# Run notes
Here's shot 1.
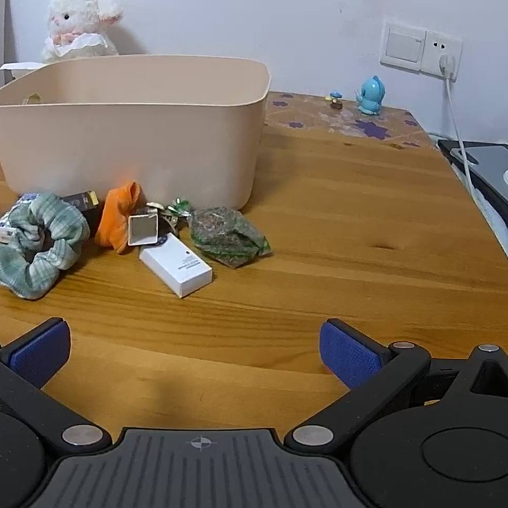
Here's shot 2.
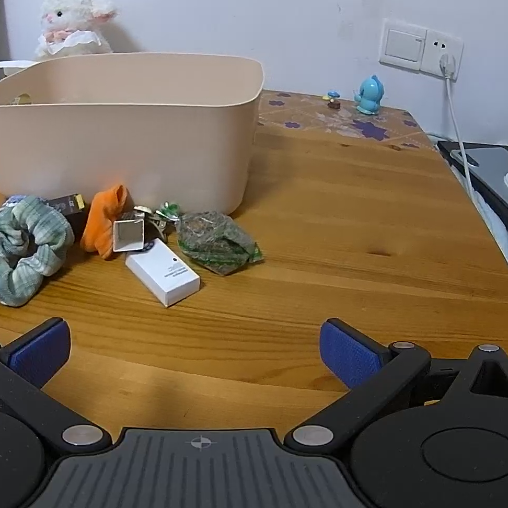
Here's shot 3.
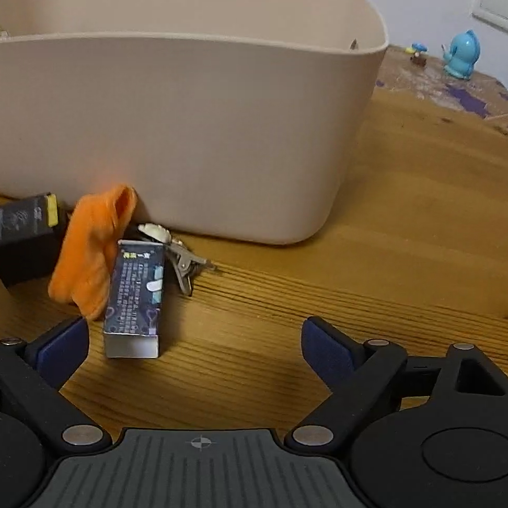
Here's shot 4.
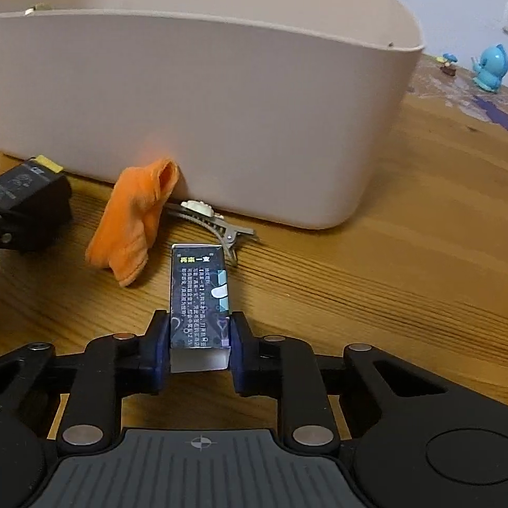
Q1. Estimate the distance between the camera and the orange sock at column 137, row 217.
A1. 19 centimeters

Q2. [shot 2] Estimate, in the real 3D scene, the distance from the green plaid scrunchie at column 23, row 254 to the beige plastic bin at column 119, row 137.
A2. 13 centimeters

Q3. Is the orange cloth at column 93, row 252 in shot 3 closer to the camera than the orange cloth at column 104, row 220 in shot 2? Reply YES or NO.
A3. YES

